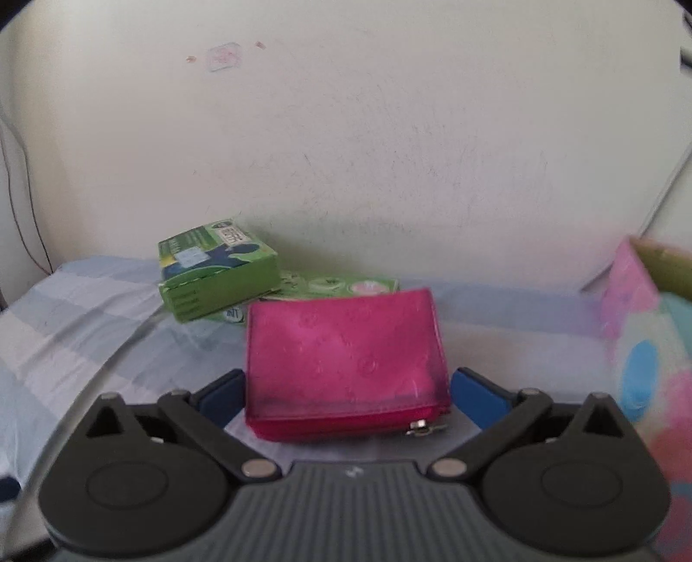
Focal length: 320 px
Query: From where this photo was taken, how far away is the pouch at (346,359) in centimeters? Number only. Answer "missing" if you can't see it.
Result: 13.3
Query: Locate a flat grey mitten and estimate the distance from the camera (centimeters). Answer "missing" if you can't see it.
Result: missing
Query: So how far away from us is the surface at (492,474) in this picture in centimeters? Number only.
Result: 5.0
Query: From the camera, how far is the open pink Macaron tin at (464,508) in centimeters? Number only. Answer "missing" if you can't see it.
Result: missing
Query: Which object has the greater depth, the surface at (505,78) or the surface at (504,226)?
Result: surface at (504,226)
